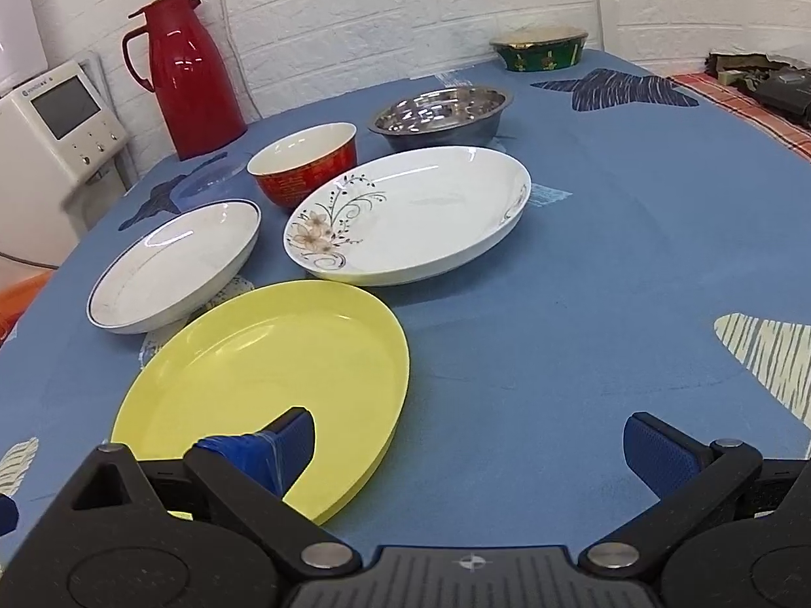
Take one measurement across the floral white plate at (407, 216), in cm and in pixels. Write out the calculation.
Real span ~ 17.3 cm
Opposite edges: (284, 247), (530, 186)
Span in pixels = sqrt((530 - 284)**2 + (247 - 186)**2) = 253 px
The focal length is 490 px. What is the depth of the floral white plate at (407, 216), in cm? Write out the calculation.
Depth = focal length * real span / span in pixels = 490 * 17.3 / 253 = 33.5 cm
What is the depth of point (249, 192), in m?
0.497
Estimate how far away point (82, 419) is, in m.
0.250
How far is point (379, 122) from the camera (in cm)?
46.2
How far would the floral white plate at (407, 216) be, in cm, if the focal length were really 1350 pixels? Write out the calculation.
Depth = focal length * real span / span in pixels = 1350 * 17.3 / 253 = 92.3 cm
